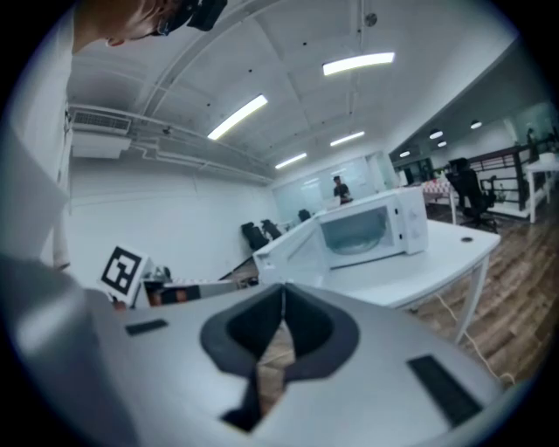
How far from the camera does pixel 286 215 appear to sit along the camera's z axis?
5966 millimetres

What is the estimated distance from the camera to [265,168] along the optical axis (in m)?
5.776

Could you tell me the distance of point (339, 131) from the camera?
4408 mm

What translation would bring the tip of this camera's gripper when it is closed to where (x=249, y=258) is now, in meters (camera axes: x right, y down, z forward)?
(-1.009, 1.141, 3.771)

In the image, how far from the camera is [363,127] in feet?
13.708

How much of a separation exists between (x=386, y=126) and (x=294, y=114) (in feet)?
10.802

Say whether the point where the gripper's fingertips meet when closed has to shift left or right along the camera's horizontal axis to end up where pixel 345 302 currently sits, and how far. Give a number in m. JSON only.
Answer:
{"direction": "right", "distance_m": 0.043}

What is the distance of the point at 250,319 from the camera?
0.207 ft

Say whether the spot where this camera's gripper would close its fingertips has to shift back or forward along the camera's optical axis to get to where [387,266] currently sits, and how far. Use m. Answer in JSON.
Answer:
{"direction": "forward", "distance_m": 0.298}

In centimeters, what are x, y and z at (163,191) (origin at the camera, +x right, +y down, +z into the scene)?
(-247.3, -59.4, 215.5)

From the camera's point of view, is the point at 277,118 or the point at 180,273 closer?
the point at 180,273

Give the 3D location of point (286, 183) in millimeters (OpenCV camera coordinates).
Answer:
(204, -1647, 5811)

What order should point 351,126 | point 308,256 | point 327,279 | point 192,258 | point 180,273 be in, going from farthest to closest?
point 351,126 → point 192,258 → point 180,273 → point 327,279 → point 308,256

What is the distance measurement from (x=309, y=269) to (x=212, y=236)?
3.189 metres

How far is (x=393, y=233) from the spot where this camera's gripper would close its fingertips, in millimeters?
544

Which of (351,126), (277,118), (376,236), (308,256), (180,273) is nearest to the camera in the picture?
(308,256)

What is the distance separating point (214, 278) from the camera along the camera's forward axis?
268.8 centimetres

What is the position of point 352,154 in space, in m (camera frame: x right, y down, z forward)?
(2.888, -2.729, 4.714)

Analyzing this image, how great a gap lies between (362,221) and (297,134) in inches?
196.52

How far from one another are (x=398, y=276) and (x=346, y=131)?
5828 millimetres

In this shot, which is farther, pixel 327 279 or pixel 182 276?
pixel 182 276

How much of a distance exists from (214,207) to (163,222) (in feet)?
4.507

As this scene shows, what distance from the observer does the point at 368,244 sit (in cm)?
55.7

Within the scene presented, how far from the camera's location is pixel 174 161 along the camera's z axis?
212.0cm

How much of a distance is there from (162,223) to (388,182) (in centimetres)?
717.7

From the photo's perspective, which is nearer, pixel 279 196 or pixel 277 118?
pixel 277 118

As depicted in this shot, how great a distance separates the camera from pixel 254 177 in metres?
4.826
